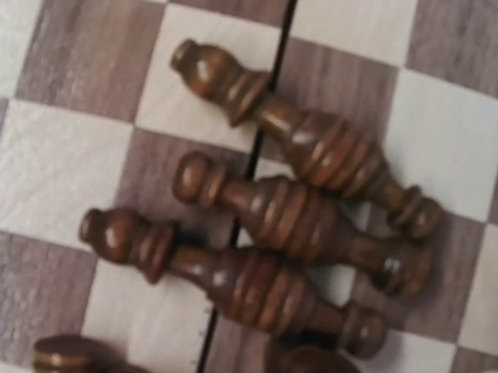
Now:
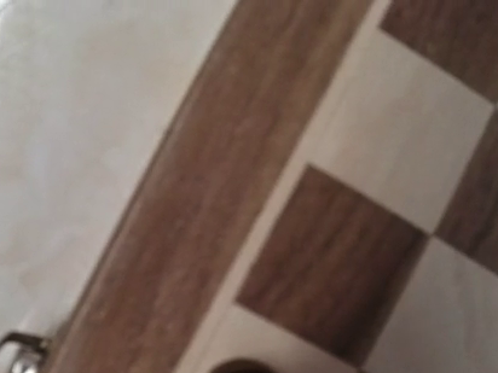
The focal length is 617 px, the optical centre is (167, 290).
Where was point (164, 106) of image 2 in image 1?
out of view
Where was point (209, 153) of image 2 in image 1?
out of view
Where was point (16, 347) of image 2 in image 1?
out of view
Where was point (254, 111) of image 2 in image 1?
out of view
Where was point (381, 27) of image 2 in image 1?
out of view
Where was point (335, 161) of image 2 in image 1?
out of view
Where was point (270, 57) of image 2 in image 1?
out of view
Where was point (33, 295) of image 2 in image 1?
out of view
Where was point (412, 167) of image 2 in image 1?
out of view
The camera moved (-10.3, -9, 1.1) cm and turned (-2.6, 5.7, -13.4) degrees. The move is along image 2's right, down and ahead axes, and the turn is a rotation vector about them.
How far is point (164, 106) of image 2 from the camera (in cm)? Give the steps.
Same point in image 1: out of view, so can't triangulate
Depth by eye ≈ 13.6 cm
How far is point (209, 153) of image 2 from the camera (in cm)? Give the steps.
Same point in image 1: out of view, so can't triangulate
Depth by eye ≈ 11.4 cm
